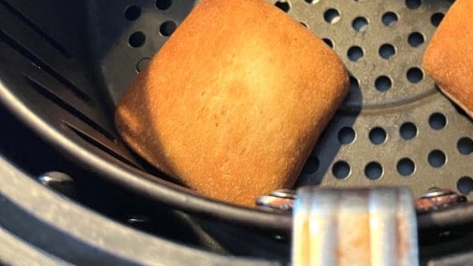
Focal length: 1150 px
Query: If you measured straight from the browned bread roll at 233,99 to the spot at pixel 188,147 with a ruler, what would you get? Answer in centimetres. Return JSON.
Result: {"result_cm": 2.1}
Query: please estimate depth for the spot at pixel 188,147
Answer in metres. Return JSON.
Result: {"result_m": 0.372}
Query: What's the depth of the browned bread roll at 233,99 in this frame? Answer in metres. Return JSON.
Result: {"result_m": 0.379}
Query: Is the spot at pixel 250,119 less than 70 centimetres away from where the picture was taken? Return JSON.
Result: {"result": true}
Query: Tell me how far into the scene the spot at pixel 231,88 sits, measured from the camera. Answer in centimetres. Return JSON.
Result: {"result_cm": 38.1}
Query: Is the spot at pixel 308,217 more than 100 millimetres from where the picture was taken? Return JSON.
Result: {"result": true}
